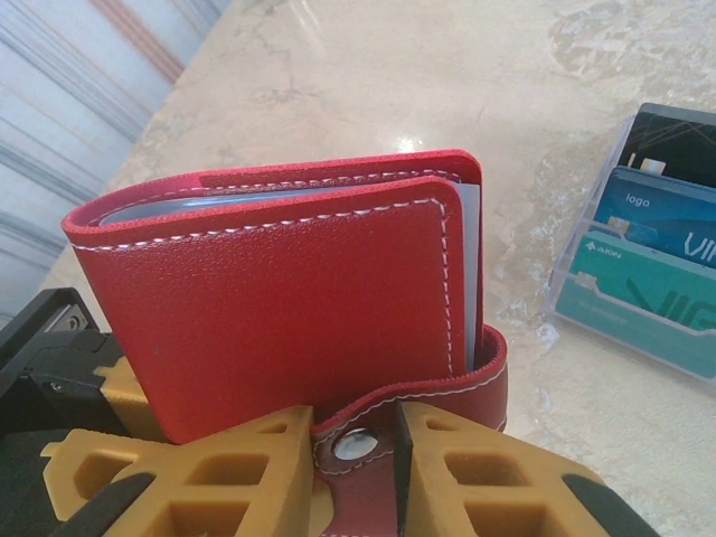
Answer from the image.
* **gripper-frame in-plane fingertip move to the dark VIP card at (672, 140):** right by 0.169 m / up by 0.027 m
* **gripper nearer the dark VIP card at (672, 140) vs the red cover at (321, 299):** the red cover
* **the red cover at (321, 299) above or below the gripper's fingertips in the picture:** above
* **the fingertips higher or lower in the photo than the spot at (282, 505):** higher
